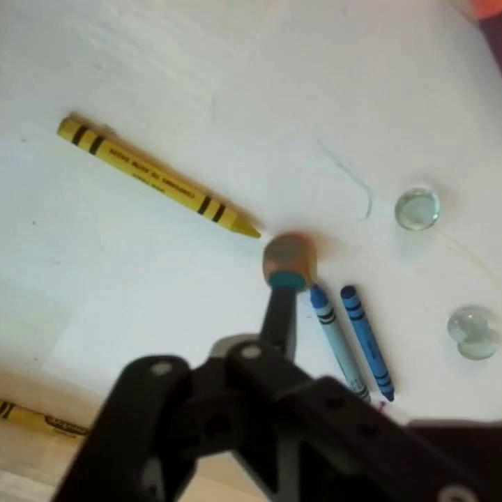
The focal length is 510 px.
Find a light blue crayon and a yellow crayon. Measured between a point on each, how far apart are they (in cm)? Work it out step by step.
Light blue crayon: pixel (339, 341), depth ≈ 25.4 cm
Yellow crayon: pixel (155, 180), depth ≈ 20.1 cm
Difference across the image ≈ 10.3 cm
Depth difference = 25.4 − 20.1 = 5.3 cm
Straight-line distance = √(difference across the image² + depth difference²) = √(10.3² + 5.3²) = 11.6 cm
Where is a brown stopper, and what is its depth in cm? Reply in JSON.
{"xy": [289, 252], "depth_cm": 21.5}
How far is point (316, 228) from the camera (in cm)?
21.8
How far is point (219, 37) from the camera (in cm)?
17.1
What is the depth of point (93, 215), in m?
0.221
